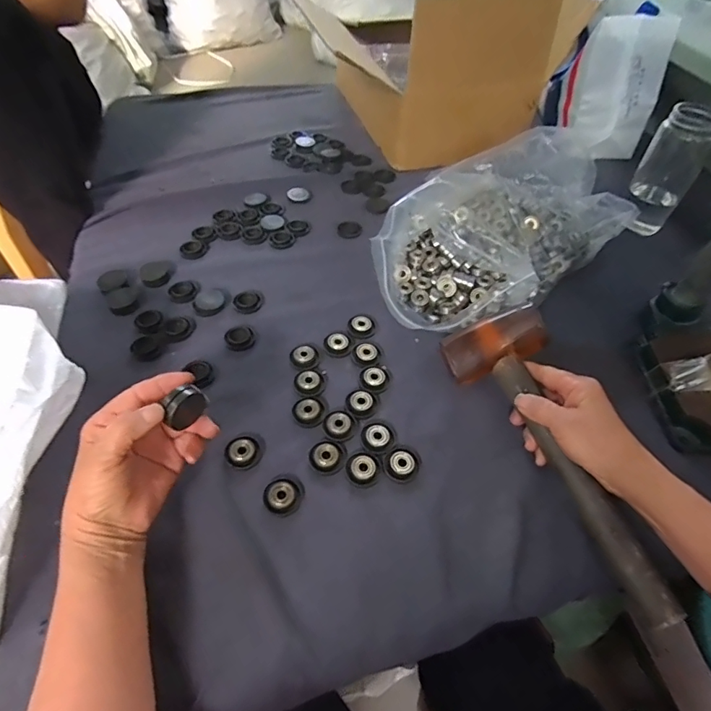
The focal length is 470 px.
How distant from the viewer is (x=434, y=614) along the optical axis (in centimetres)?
35.3

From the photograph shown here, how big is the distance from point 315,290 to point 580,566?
397mm

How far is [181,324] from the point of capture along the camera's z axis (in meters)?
0.533

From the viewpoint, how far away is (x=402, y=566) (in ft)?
1.218

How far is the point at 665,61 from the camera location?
70.6 centimetres

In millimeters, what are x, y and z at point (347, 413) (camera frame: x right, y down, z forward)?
(-7, 57, 463)

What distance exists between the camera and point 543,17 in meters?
0.670

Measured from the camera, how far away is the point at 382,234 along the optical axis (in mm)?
542

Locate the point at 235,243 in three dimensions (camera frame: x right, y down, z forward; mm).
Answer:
(-162, -151, 633)

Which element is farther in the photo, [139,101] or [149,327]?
[139,101]

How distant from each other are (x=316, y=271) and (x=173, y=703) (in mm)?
455

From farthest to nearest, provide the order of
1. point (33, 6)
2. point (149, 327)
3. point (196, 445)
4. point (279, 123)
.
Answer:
point (279, 123) > point (33, 6) > point (149, 327) > point (196, 445)

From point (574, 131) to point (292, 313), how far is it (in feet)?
2.079

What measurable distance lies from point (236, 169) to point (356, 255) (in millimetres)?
283

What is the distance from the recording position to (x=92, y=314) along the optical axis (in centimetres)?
53.8

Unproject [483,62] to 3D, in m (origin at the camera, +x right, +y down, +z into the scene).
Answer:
(0.195, -0.446, 0.714)

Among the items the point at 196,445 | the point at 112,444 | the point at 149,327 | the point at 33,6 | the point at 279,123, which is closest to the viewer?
the point at 112,444

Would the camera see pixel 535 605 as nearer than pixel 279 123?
Yes

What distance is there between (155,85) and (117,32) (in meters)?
0.276

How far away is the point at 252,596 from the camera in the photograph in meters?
0.355

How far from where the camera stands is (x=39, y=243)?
686 mm

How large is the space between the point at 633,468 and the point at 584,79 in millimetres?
684

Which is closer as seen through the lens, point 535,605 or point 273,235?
point 535,605
